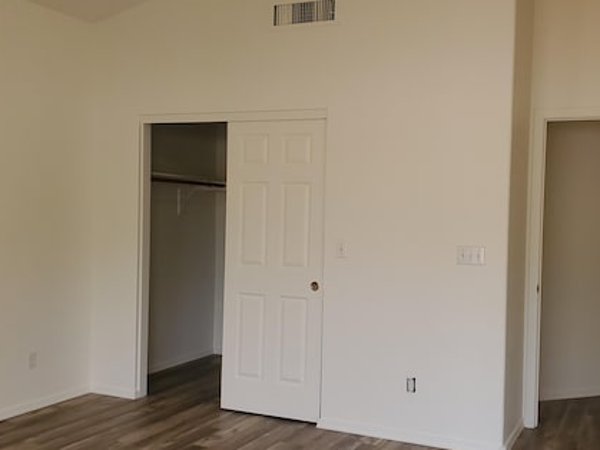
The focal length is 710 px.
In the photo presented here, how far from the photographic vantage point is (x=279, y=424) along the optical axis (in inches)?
189

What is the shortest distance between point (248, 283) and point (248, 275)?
2.0 inches

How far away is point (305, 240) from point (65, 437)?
1.98 meters

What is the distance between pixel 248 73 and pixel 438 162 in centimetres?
152

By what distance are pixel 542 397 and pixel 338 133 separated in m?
2.75

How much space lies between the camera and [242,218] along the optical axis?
5113mm

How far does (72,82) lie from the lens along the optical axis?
17.6 feet

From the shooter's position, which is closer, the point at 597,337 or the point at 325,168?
the point at 325,168

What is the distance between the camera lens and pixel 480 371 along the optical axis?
4.24 m

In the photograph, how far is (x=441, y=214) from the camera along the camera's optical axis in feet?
14.2

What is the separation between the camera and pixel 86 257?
553 cm

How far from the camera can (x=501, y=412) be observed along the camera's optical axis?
4195 millimetres

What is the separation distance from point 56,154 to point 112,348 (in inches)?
59.7

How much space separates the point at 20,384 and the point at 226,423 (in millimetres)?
1457

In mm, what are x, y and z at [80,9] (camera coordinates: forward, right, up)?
(5210, -1565, 1543)

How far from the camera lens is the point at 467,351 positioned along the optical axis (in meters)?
4.28

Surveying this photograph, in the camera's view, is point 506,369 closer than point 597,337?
Yes

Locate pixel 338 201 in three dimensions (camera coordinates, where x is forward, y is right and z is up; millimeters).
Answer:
(4661, 255, 155)

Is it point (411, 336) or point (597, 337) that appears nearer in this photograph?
point (411, 336)

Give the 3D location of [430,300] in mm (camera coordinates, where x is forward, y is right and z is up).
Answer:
(4377, 811, -468)

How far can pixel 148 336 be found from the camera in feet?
19.3
